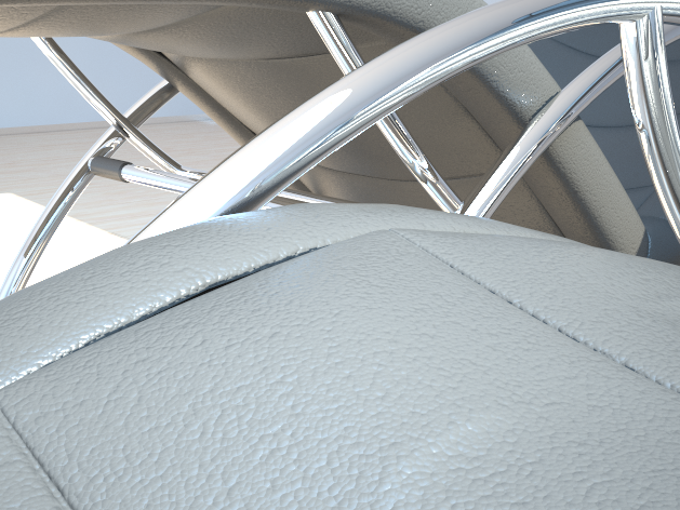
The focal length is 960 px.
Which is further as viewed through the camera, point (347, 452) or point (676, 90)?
point (676, 90)

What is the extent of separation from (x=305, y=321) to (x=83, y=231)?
2.81 m

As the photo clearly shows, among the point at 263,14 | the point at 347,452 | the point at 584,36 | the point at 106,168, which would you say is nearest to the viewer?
the point at 347,452

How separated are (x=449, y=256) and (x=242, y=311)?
12 centimetres

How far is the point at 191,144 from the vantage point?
5.21 metres

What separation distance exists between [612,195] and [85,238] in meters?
2.06

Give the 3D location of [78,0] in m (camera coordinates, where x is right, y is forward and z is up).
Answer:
(-0.20, 0.73, 0.19)

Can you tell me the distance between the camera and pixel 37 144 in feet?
17.0

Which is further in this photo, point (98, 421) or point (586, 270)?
point (586, 270)

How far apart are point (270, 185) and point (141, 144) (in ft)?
3.37

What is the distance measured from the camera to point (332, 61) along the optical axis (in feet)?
3.59

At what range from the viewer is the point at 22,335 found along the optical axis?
13.8 inches

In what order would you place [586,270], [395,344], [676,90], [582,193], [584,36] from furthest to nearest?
[584,36]
[676,90]
[582,193]
[586,270]
[395,344]

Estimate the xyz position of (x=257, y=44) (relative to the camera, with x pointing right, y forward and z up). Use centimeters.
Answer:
(-9, 105, 23)

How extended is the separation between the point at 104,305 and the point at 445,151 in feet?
2.90

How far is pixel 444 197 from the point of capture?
3.39ft

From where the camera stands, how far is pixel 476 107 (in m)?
1.07

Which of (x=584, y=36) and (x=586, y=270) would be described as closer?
(x=586, y=270)

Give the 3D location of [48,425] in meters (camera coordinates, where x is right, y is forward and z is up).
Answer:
(-0.09, 0.30, -0.05)

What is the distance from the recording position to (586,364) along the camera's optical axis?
329 millimetres

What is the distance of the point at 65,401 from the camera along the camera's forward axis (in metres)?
0.31

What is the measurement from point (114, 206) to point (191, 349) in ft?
10.5

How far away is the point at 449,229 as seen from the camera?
1.59ft
